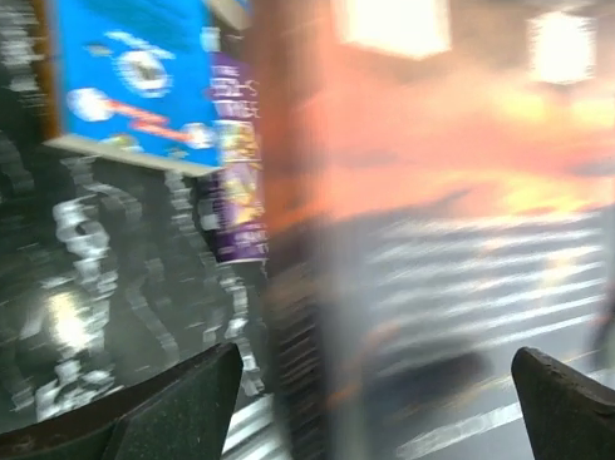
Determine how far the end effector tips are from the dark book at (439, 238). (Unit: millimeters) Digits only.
41
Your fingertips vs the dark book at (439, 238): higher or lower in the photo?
lower
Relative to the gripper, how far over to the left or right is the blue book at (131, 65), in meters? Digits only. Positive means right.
-0.193
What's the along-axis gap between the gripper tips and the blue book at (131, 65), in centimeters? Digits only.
29.3
